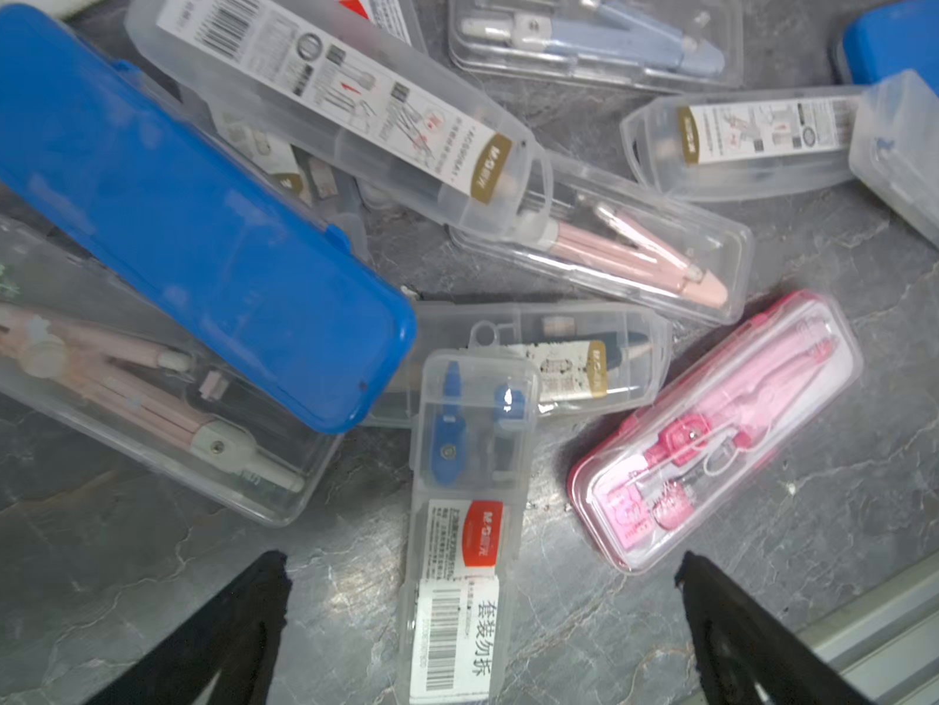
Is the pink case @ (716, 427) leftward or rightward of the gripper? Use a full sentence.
The side of the gripper that the pink case is on is the right.
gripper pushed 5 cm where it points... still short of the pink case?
yes
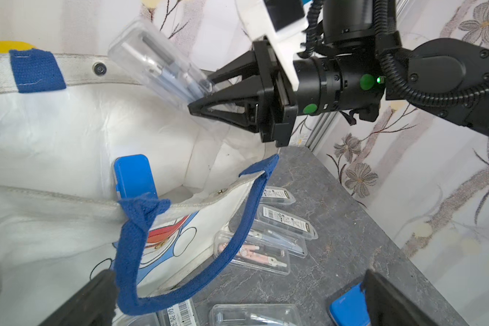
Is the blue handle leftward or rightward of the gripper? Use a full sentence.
The side of the gripper that the blue handle is on is the left.
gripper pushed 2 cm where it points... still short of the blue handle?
yes
